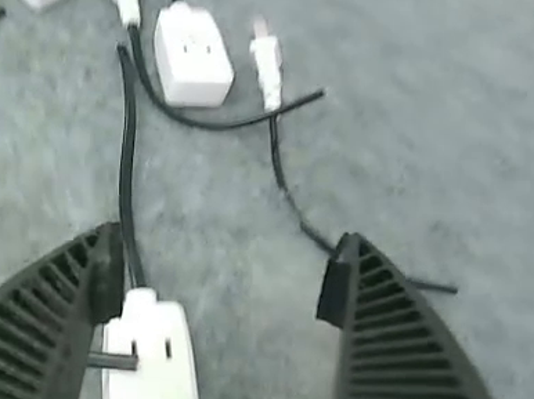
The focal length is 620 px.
Camera-to-white outlet near (194, 66) range (cm)? Just the number.

28.8

Teleop here, how wide is the white outlet near (194, 66) so I can set the jaws (cm)? Just the number.

3.4

